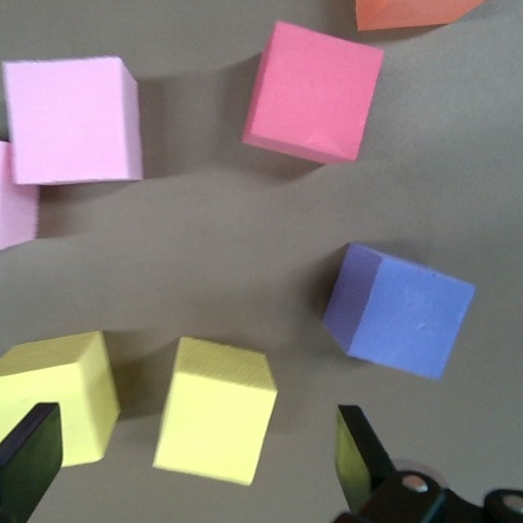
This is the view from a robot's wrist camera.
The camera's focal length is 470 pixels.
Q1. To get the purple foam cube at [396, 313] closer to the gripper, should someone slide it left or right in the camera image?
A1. left

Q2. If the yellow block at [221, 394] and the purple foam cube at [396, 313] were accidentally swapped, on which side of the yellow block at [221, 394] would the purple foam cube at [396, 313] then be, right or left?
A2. left

